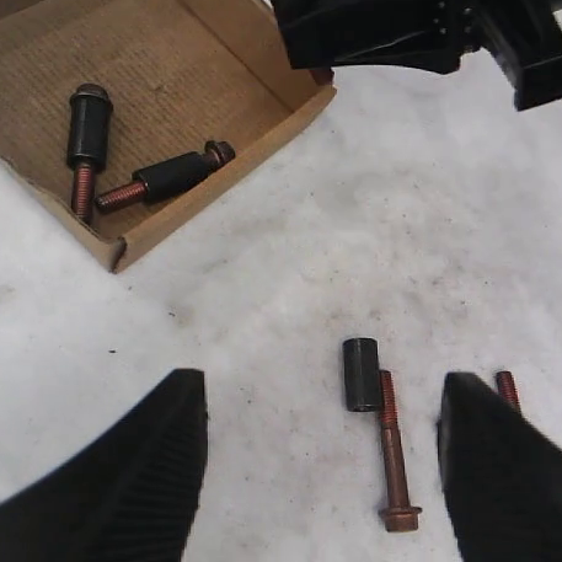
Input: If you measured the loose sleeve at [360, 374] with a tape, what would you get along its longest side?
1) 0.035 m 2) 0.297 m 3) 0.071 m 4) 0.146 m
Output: 1)
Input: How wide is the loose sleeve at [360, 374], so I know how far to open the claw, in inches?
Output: 0.7 in
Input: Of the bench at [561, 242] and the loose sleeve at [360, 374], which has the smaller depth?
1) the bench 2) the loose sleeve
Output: 2)
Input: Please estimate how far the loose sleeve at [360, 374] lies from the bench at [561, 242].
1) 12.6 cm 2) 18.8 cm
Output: 2)
